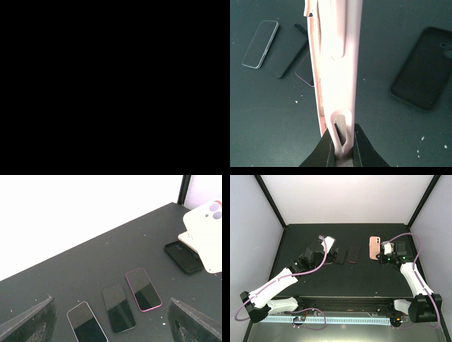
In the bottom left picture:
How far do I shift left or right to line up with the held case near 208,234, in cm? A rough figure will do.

right: 21 centimeters

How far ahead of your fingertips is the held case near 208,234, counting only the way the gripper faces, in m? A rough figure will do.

0.23 meters

